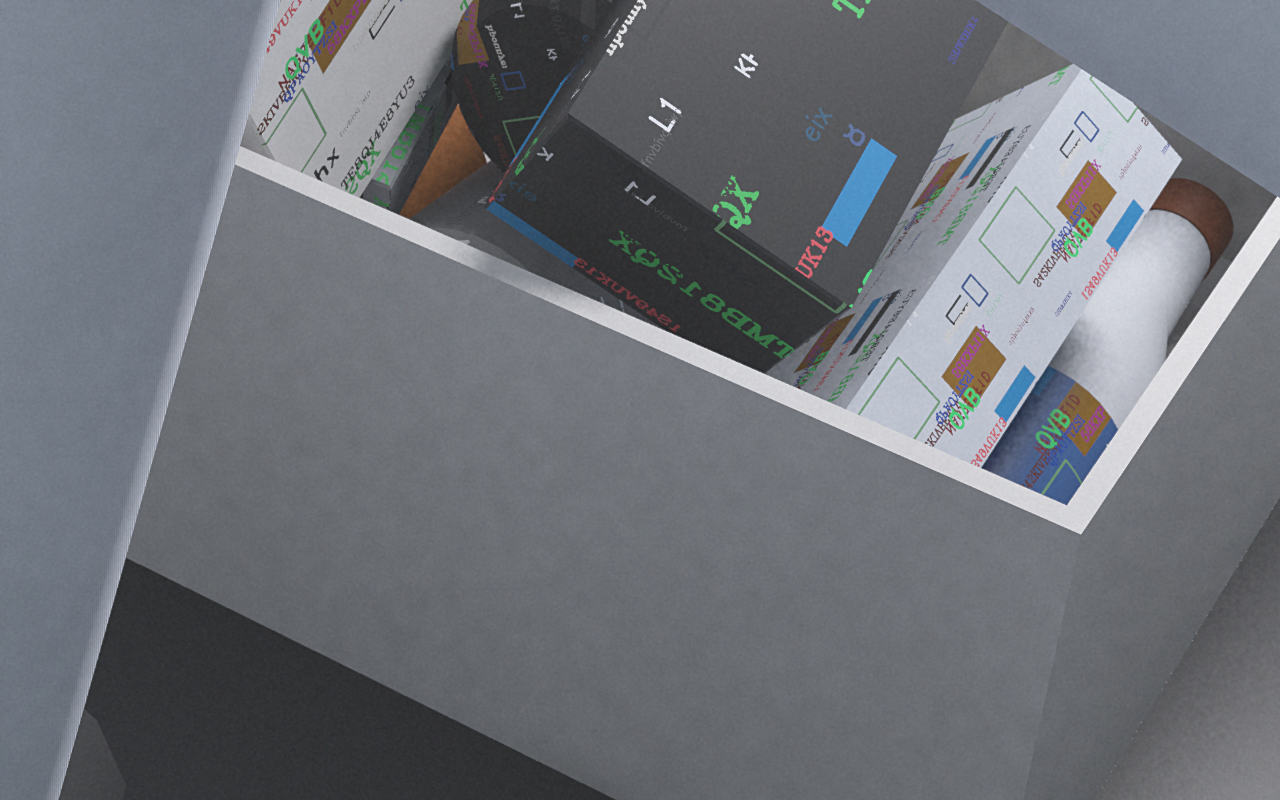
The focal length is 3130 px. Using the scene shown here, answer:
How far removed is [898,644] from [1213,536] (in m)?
0.148

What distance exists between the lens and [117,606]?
88.8 cm

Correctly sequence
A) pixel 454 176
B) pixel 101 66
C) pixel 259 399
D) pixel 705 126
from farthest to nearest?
1. pixel 454 176
2. pixel 259 399
3. pixel 705 126
4. pixel 101 66

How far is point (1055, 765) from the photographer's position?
0.780 m

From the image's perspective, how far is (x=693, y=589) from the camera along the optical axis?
77.5 cm

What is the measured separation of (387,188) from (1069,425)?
0.201 meters

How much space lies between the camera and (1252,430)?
84.7 cm

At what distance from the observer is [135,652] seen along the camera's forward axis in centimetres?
87.6

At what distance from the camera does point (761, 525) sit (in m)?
0.747

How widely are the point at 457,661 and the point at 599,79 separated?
0.188 metres

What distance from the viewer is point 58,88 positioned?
44.5 cm

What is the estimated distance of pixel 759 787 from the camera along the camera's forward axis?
2.660 ft

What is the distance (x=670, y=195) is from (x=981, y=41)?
96 mm

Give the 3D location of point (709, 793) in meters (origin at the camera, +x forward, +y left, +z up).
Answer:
(0.824, -0.018, -0.103)

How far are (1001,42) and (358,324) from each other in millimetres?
309

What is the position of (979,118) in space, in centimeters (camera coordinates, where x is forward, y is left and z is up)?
(89.0, -9.6, 8.0)

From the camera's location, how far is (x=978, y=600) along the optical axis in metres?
0.723

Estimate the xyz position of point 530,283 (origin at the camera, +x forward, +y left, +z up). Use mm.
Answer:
(742, 26, 28)

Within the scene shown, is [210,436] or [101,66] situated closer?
[101,66]

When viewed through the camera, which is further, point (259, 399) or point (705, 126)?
point (259, 399)

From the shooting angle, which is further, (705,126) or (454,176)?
(454,176)

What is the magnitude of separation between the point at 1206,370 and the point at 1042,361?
0.079 meters

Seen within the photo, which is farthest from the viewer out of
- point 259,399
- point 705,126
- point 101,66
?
point 259,399
